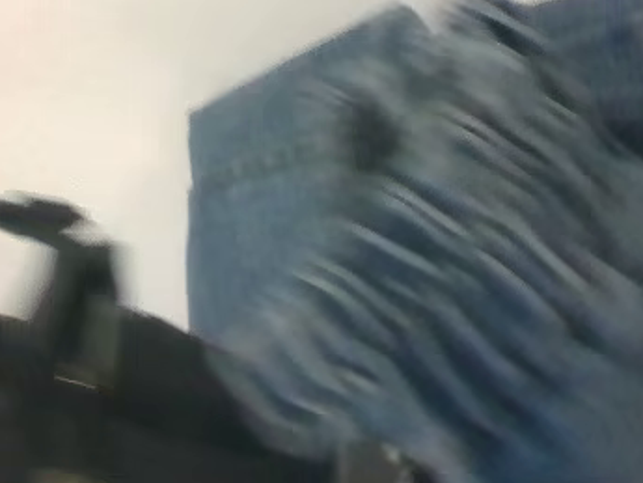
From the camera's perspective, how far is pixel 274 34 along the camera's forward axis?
0.431m

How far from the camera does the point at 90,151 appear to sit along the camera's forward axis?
501 mm

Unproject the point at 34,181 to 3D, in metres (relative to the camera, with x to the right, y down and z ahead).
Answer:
(-0.136, -0.028, 0.528)

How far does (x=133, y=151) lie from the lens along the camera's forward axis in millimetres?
481

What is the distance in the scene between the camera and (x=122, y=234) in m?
0.482

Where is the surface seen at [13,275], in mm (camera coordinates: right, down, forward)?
(-146, 16, 528)

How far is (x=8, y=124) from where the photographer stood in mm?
546

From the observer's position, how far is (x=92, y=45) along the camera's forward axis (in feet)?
1.659

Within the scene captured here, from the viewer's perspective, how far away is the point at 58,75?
52.2 centimetres

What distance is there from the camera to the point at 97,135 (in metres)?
0.499

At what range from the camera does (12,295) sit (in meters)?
0.528

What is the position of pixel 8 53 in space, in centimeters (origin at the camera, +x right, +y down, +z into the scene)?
(-15.5, -9.4, 55.1)
